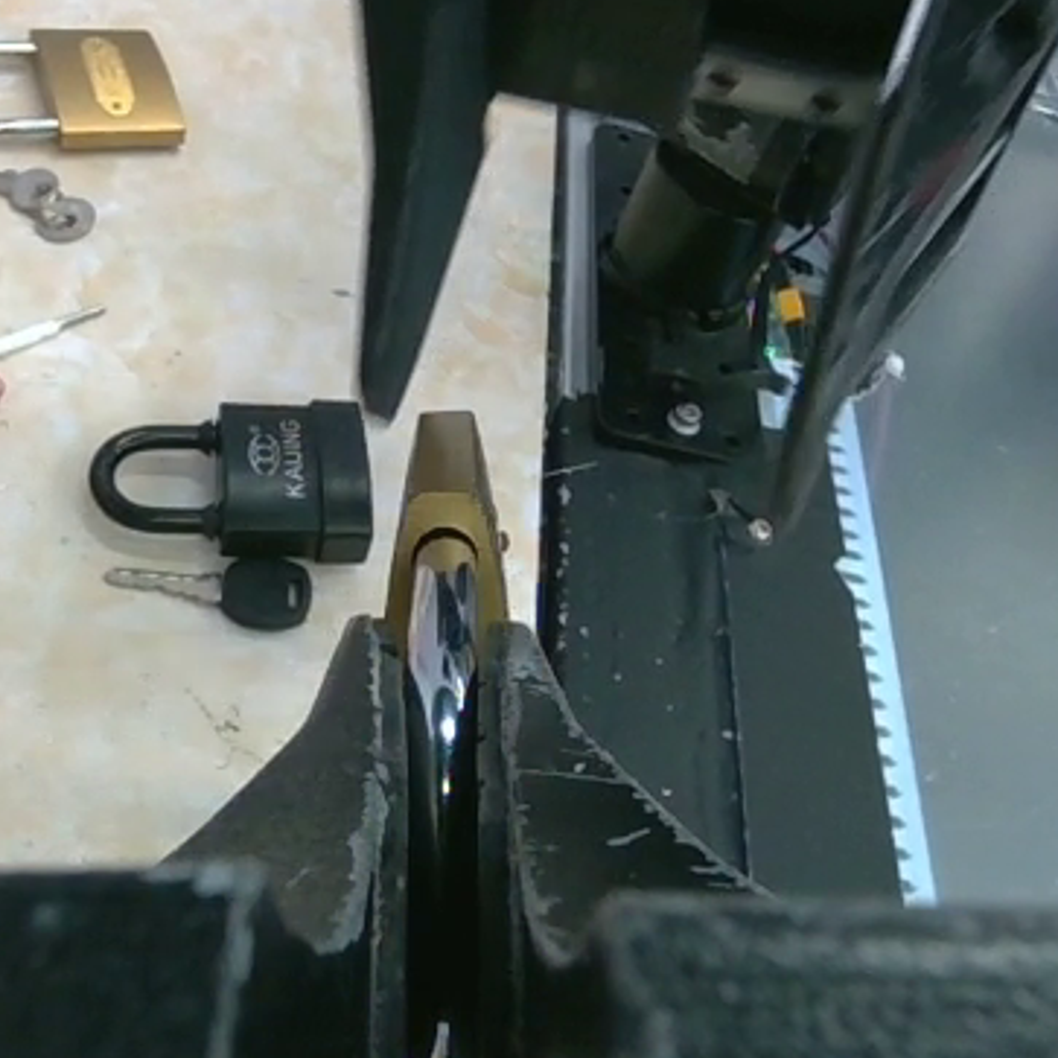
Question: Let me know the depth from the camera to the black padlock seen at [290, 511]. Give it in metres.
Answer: around 0.396 metres

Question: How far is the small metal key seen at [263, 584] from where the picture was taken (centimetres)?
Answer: around 40.1 centimetres

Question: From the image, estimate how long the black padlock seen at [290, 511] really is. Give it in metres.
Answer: around 0.088 metres

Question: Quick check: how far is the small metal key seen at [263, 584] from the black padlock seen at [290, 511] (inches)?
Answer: around 1.0 inches

